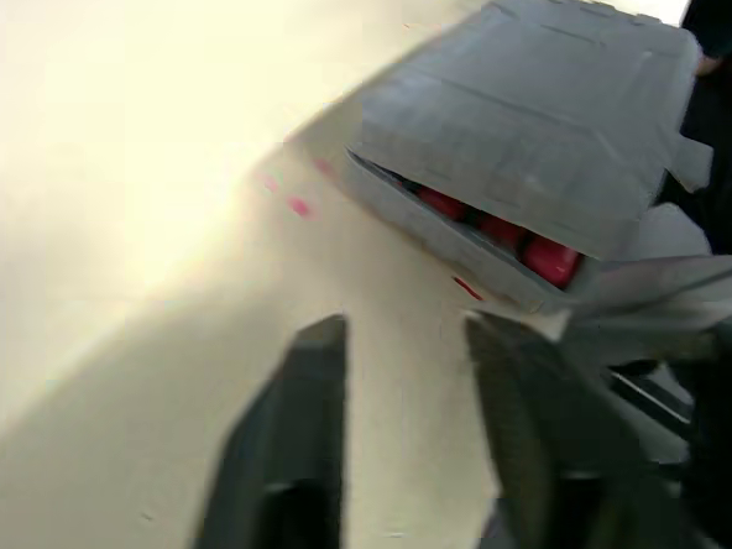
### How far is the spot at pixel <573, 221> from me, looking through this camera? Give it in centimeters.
14.9

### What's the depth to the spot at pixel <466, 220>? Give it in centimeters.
18.0

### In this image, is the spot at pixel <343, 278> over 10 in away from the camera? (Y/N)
N

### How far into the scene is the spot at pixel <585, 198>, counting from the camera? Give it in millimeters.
148

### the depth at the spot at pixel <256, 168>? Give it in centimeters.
19.6

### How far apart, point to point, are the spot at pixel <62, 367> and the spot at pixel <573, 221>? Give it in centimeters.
15.7

